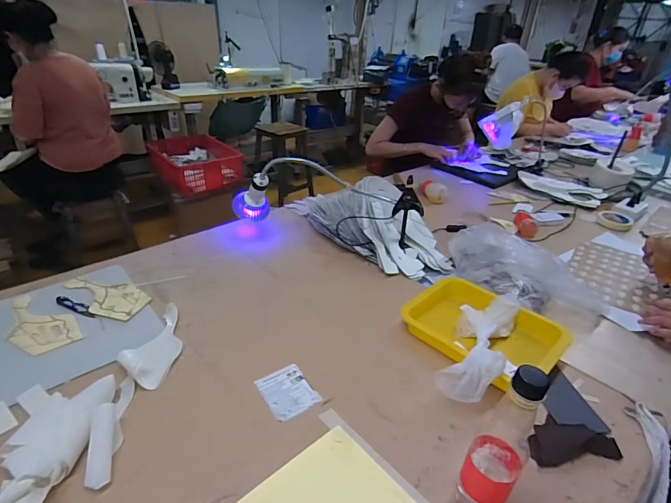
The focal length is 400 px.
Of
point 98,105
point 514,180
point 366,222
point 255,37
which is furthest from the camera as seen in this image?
point 255,37

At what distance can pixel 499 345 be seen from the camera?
701mm

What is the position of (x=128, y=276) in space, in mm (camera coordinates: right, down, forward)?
(-426, 51, 823)

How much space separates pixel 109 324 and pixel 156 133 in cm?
212.3

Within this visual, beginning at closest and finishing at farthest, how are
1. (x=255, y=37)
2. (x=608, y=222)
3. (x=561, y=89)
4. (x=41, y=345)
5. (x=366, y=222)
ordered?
(x=41, y=345), (x=366, y=222), (x=608, y=222), (x=561, y=89), (x=255, y=37)

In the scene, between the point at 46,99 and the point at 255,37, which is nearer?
the point at 46,99

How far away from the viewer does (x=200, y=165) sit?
2044 millimetres

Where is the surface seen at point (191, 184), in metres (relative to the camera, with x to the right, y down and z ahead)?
(-0.740, -0.344, 2.063)

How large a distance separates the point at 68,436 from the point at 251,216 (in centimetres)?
56.5

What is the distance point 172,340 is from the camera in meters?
0.661

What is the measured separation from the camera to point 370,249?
92.5cm

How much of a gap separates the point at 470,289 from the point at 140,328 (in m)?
0.621

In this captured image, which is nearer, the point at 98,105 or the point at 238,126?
the point at 98,105

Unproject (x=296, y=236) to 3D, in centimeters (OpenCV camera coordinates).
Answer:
(-9.9, -3.8, 102.4)

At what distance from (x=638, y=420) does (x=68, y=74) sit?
2061 millimetres

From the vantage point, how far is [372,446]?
1.759ft

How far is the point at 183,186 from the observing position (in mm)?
2055

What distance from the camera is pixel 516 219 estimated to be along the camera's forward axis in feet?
3.872

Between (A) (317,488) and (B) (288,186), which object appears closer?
(A) (317,488)

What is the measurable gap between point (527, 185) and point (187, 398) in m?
1.290

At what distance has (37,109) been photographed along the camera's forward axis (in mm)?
1570

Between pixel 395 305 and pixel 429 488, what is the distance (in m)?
0.351

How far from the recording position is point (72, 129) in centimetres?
171.9
